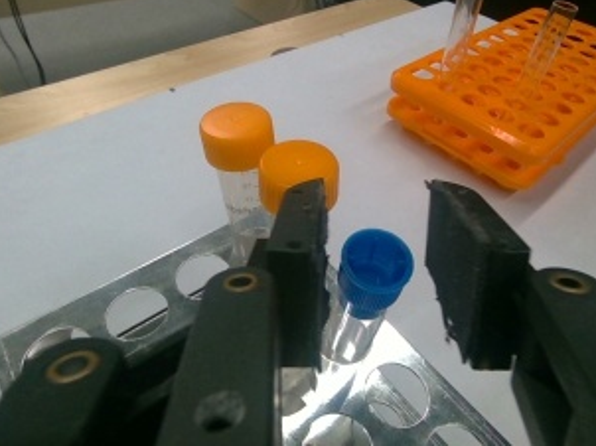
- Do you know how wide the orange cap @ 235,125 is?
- Roughly 0.8 inches
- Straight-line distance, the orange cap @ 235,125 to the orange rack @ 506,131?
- Roughly 8.2 inches
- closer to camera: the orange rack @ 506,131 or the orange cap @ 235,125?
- The orange cap
